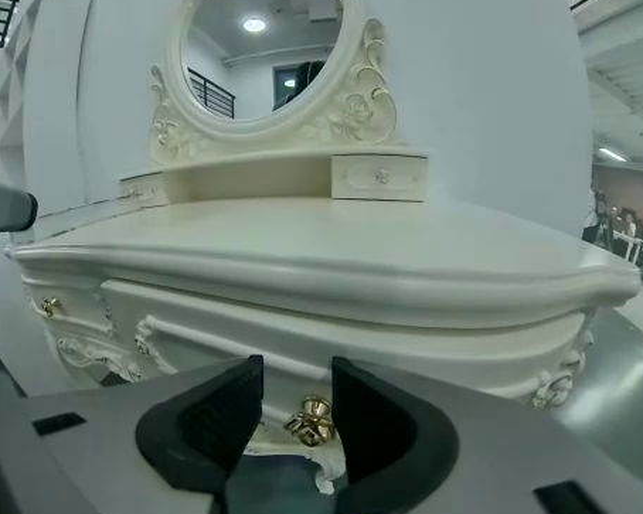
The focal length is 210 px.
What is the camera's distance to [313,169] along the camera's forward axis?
411 millimetres

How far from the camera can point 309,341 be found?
99 millimetres

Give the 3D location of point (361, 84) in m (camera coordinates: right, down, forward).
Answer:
(0.097, -0.379, 0.394)

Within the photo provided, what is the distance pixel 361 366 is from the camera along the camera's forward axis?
0.090m

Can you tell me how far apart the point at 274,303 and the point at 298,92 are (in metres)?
0.532

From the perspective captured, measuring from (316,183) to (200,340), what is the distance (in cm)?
39.9

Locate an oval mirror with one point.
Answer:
(264, 33)

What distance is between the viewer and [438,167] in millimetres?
455

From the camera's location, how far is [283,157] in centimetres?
36.9

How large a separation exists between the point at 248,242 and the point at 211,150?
497 millimetres

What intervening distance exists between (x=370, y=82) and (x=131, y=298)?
554 millimetres

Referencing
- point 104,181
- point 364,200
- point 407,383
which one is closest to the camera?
point 407,383

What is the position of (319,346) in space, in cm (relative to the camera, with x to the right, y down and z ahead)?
(-0.1, 4.3, 9.8)

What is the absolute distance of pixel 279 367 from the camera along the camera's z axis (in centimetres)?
10.1

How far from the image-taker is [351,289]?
0.291 feet

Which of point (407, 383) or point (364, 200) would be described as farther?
point (364, 200)

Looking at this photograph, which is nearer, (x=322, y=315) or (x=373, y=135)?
(x=322, y=315)

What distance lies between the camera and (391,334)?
0.091 meters
